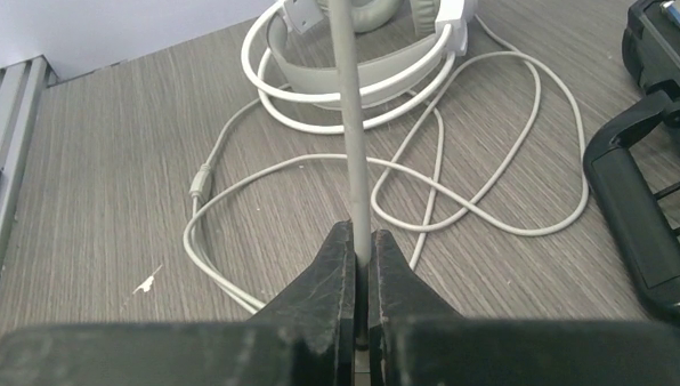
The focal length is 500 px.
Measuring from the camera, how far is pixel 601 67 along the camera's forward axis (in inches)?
14.38

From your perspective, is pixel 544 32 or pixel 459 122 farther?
pixel 544 32

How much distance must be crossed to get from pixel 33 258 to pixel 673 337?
1.312 feet

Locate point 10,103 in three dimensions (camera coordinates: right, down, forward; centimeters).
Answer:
(-33.8, -9.3, 52.5)

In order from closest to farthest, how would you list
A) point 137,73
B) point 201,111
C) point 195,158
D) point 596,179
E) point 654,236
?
1. point 654,236
2. point 596,179
3. point 195,158
4. point 201,111
5. point 137,73

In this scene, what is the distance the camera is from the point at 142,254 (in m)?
0.335

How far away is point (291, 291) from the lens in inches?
3.77

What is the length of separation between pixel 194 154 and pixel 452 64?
0.216 m

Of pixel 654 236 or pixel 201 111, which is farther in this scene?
pixel 201 111

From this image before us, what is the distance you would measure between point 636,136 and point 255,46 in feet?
1.158

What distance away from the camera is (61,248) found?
1.171 feet

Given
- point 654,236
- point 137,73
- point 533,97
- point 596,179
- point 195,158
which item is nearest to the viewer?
point 654,236

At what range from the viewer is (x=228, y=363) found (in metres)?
0.034

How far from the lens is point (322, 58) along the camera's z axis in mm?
461

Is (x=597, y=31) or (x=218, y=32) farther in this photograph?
(x=218, y=32)

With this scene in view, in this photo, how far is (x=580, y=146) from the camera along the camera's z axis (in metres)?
0.315

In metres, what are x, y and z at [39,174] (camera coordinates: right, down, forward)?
(-0.251, -0.016, 0.428)

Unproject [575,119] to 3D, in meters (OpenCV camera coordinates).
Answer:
(0.165, -0.051, 0.333)

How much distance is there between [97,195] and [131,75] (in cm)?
18.1

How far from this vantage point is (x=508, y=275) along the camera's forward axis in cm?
26.3

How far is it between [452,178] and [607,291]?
0.116 metres

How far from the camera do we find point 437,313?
83 mm

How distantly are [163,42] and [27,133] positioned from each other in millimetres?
211
